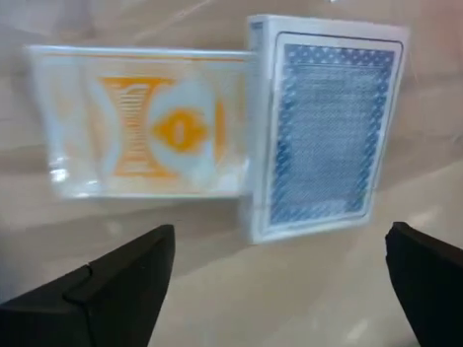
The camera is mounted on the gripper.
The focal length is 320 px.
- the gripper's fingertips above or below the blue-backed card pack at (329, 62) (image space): below
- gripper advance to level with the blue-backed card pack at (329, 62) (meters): 0.037
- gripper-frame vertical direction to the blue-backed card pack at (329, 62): up
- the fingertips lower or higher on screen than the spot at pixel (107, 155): lower
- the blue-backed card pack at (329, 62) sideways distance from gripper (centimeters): 2.1 to the right
